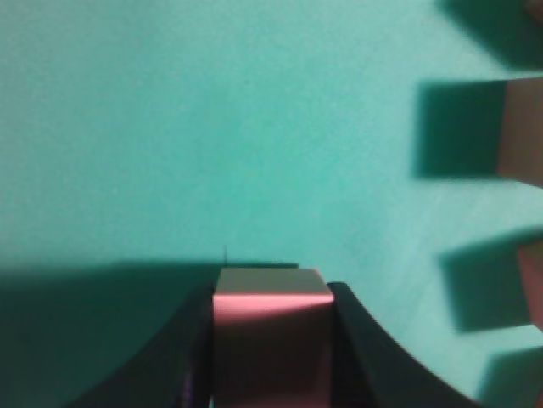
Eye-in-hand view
- distance from camera to the point at <92, 138>?
A: 13 centimeters
B: 7 centimeters
- A: 13 centimeters
- distance from camera to the point at <251, 305>?
A: 3 centimeters
B: 7 centimeters
C: 5 centimeters
D: 11 centimeters
- D: 11 centimeters
- distance from camera to the point at <110, 394>?
A: 14 centimeters
B: 7 centimeters
C: 3 centimeters
- B: 7 centimeters
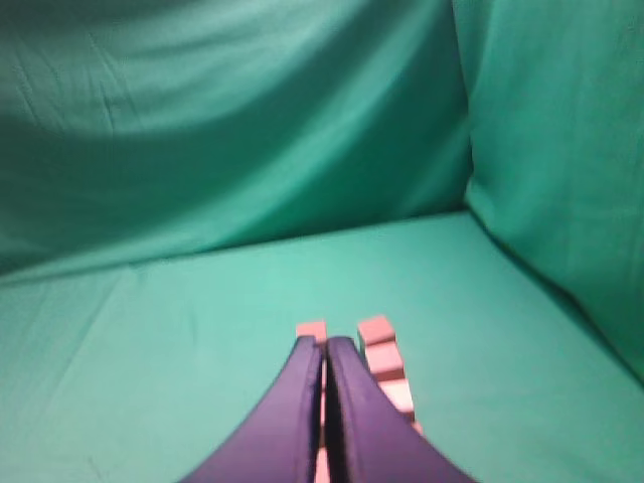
- distance from camera to the point at <232, 133>?
A: 31 centimeters
B: 67 centimeters
- B: 67 centimeters
- distance from camera to the point at <24, 372>?
A: 31 centimeters
B: 18 centimeters
C: 53 centimeters
- C: 53 centimeters
- distance from camera to the point at <384, 31>?
A: 62 centimeters
B: 39 centimeters
C: 97 centimeters
D: 25 centimeters
- A: 62 centimeters
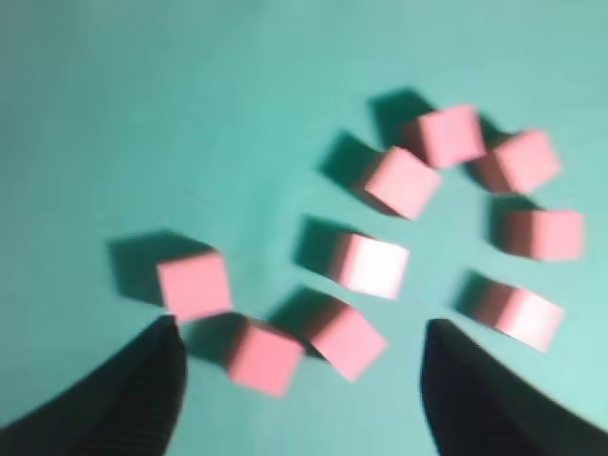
- distance from camera to the point at <457, 208>?
A: 32 centimeters
B: 83 centimeters
C: 52 centimeters
- A: 32 centimeters
- distance from camera to the point at <501, 121>?
A: 11 centimeters
B: 19 centimeters
C: 33 centimeters
- C: 33 centimeters
- distance from camera to the point at <47, 124>?
A: 40 centimeters
B: 25 centimeters
C: 64 centimeters
- B: 25 centimeters
